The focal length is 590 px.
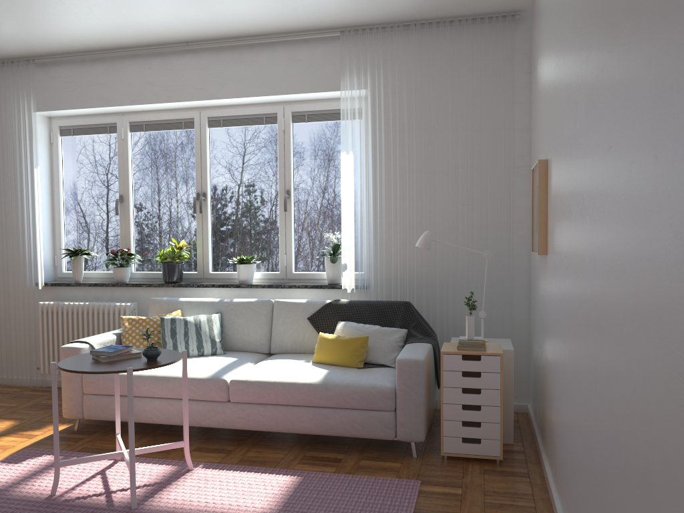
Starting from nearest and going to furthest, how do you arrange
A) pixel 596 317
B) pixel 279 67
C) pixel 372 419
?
pixel 596 317
pixel 372 419
pixel 279 67

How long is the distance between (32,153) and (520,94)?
13.5 ft

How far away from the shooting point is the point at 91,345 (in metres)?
4.05

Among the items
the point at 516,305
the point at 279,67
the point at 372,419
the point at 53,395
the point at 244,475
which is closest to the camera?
the point at 53,395

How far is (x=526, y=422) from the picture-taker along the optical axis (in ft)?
13.6

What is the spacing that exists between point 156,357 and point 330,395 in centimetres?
106

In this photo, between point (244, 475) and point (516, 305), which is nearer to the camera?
point (244, 475)

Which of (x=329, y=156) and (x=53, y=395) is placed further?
(x=329, y=156)

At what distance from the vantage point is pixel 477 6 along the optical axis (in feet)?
13.5

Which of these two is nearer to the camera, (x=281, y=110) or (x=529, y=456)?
(x=529, y=456)

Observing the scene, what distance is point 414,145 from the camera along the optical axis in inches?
174

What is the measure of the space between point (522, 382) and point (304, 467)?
1879 mm

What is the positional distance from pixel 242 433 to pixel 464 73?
2.98 m

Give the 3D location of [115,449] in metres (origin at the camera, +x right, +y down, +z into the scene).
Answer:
(-1.41, 1.14, 3.70)

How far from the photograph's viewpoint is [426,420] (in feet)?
11.5

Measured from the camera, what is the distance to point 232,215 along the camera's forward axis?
5.13 m

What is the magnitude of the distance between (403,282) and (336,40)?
194cm

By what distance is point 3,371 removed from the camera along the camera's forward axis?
5.35 m

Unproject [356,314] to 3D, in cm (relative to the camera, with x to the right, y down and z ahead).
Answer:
(10, 35, 427)

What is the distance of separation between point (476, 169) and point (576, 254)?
7.18 feet

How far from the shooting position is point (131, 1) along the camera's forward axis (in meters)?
3.98

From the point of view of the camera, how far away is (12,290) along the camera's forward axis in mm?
5304

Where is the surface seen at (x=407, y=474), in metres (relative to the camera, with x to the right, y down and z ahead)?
(0.36, 1.14, 3.25)
